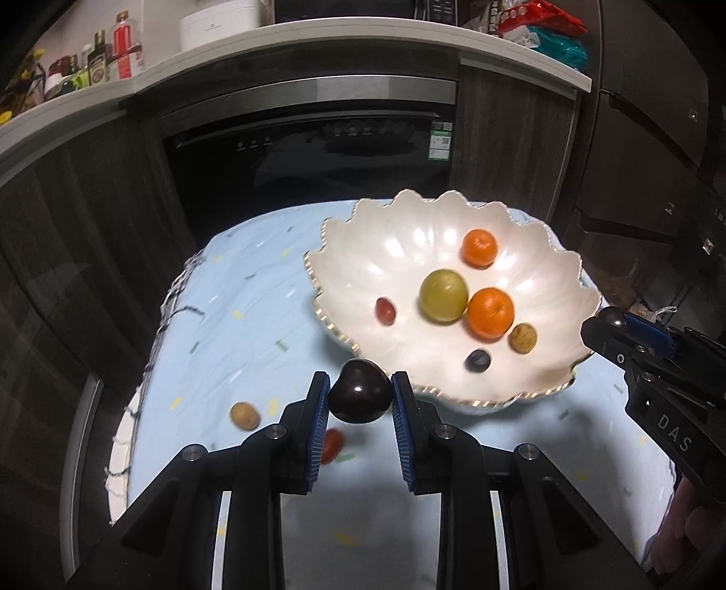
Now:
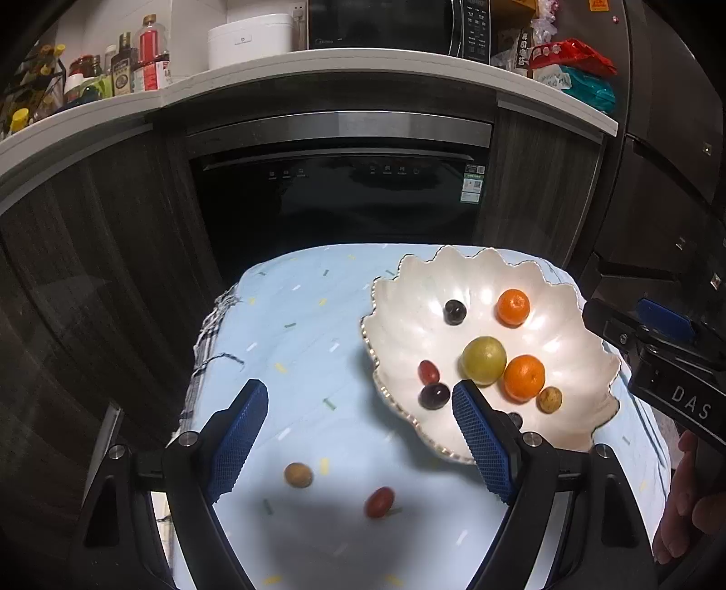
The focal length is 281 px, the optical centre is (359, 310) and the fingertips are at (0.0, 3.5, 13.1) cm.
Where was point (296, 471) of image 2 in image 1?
[240, 410]
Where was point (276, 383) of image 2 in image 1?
[232, 329]
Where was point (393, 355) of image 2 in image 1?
[346, 295]
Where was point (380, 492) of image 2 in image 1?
[327, 435]
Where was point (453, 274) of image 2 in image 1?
[412, 217]
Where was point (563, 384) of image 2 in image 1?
[538, 322]
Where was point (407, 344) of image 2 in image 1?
[362, 284]
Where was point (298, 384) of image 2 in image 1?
[253, 329]
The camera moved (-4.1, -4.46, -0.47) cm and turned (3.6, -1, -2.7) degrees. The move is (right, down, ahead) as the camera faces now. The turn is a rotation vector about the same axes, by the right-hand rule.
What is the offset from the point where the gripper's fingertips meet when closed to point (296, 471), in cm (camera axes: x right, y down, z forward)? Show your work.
In image 1: (240, 410)
Lens distortion: too large to triangulate
Estimated depth ~ 19.1 cm
Right of the camera ~ -4.9 cm
Down from the camera ~ 12.7 cm
From the fingertips = (right, down, depth) - fingertips = (-4.9, 12.7, 19.1) - (0.0, 3.5, 13.1) = (-4.9, 9.2, 6.0) cm
Between the fingers? no
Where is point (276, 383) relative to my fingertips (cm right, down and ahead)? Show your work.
In image 1: (232, 329)
Lens distortion: too large to triangulate
Estimated depth ~ 26.9 cm
Right of the camera ~ -8.4 cm
Down from the camera ~ 7.5 cm
From the fingertips = (right, down, depth) - fingertips = (-8.4, 7.5, 26.9) - (0.0, 3.5, 13.1) = (-8.4, 4.0, 13.8) cm
Between the fingers? no
